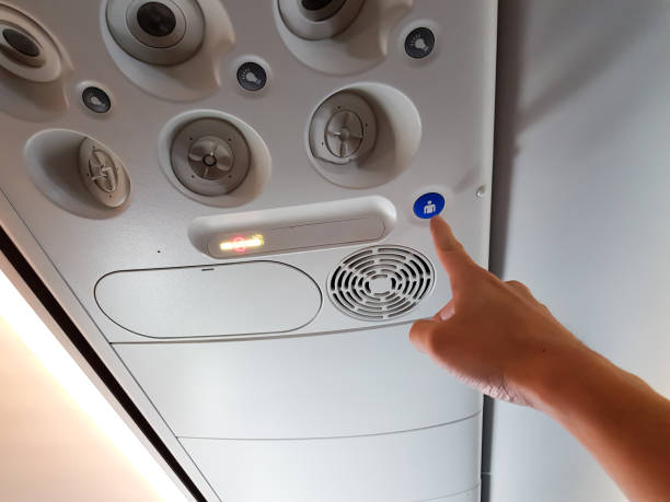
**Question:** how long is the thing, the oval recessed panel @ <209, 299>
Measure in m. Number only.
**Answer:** 0.200

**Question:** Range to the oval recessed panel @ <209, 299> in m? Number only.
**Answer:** 0.415

